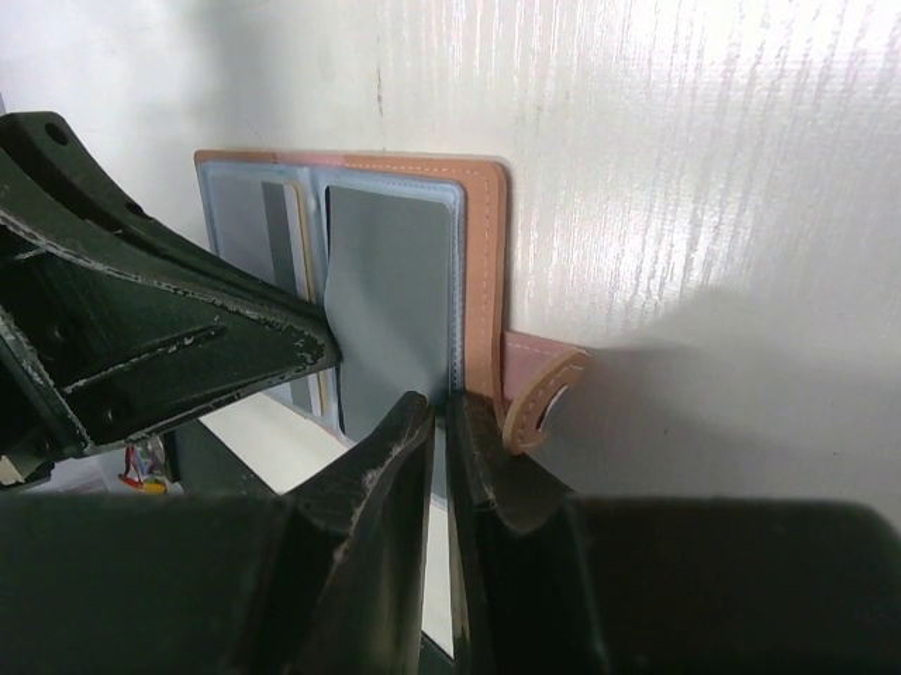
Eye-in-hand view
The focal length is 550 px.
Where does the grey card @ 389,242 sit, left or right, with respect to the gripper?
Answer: left
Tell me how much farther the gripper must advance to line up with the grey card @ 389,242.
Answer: approximately 35mm
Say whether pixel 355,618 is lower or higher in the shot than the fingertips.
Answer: lower
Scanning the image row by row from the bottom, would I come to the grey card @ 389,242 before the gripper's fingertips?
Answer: no
